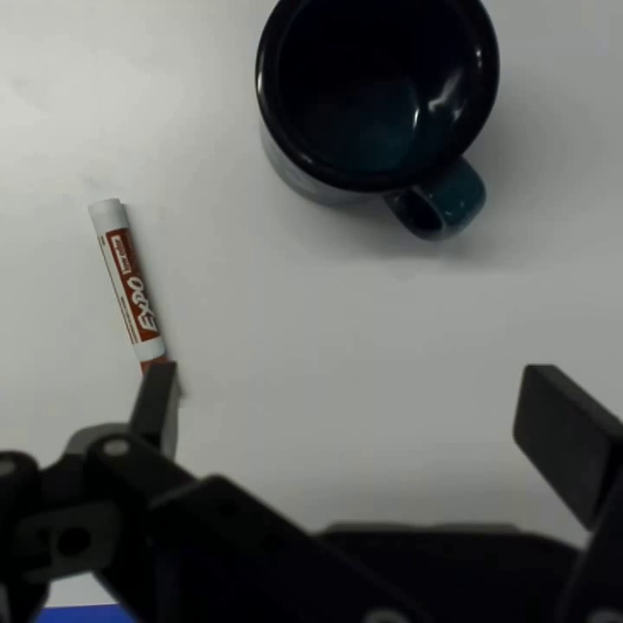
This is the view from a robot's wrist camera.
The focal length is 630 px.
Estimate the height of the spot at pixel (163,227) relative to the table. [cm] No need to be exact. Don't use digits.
zero centimetres

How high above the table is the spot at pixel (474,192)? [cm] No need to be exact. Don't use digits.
eight centimetres

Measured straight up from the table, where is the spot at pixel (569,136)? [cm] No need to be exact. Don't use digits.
zero centimetres

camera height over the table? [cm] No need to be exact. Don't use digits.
thirty-eight centimetres

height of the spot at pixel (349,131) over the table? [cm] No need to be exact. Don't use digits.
two centimetres

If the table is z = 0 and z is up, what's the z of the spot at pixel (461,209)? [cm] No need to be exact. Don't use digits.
eight centimetres

